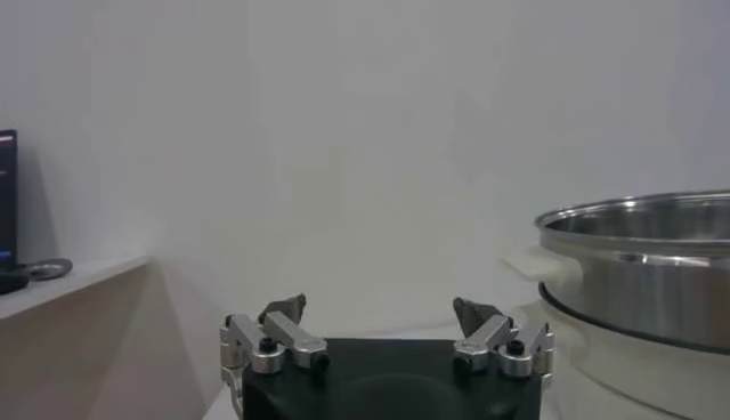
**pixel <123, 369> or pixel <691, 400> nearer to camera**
Pixel <691, 400>.

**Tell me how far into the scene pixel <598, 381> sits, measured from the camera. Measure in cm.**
That's 32cm.

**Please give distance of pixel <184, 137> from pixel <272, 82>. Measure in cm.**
Approximately 18cm.

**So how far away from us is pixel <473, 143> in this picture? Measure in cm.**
Somewhere near 65cm.

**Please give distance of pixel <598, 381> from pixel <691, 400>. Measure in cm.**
Looks like 7cm.

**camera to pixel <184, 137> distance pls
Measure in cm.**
Estimated at 66cm.

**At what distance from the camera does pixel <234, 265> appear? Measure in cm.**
Its depth is about 68cm.

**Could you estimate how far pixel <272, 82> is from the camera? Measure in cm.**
Its depth is about 65cm.

